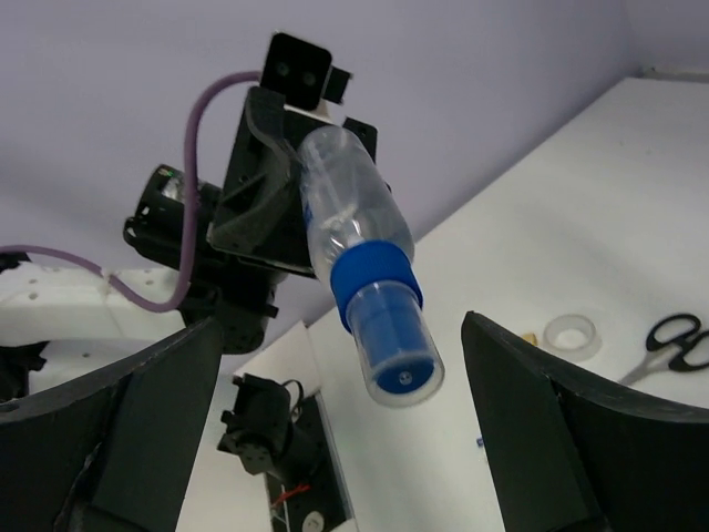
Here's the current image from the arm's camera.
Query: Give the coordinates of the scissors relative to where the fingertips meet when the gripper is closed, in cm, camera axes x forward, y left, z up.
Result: (23.6, -29.8, -4.4)
